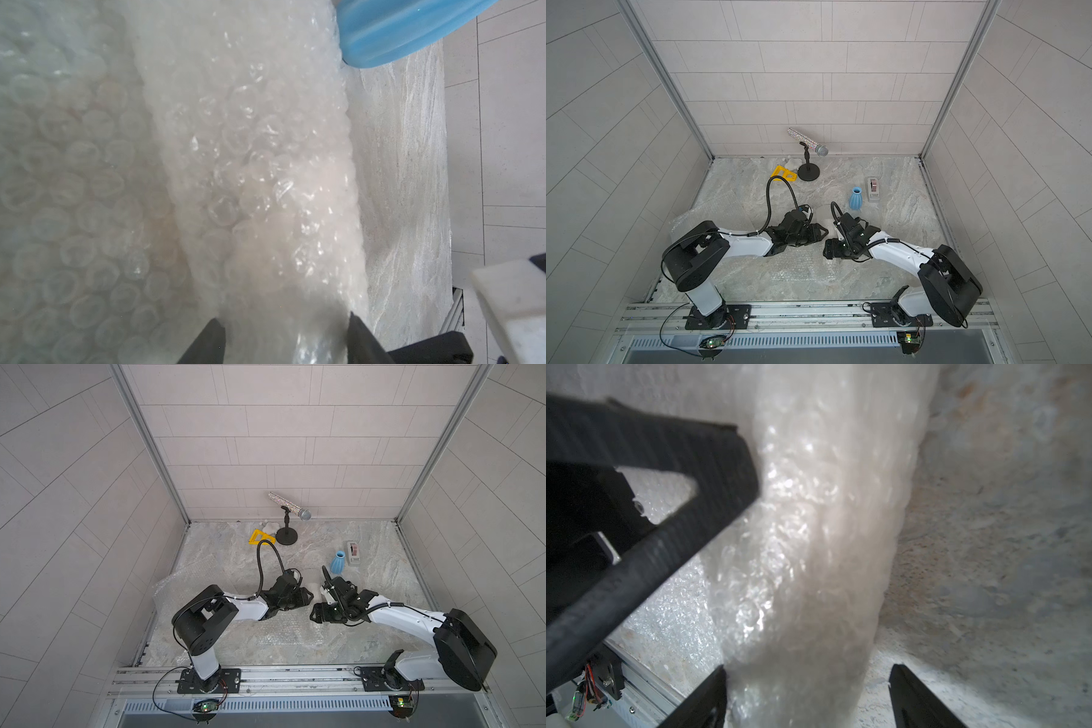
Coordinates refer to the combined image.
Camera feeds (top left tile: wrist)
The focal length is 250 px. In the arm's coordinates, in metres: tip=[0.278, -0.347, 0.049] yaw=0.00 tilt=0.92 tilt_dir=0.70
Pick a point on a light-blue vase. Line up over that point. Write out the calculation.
Light-blue vase: pixel (419, 11)
Where the gripper would land: (288, 319)
Gap right in the image ≈ 0.091 m
Gap up in the image ≈ 0.152 m
Image right, in the arm's axes = (cos(yaw), sin(yaw)) = (cos(0.00), sin(0.00)) = (1.000, 0.000)
Image up, in the arm's axes = (-sin(yaw), cos(yaw)) = (0.000, 1.000)
Move = gap right × image right + gap up × image up = 0.091 × (1.000, 0.000) + 0.152 × (0.000, 1.000) = (0.091, 0.152) m
New position = tip + move = (0.278, -0.347) + (0.091, 0.152) = (0.369, -0.195) m
Length of the move = √(0.091² + 0.152²) = 0.177 m
Lined up before the move (within 0.02 m)? 0.177 ≥ 0.02, so no
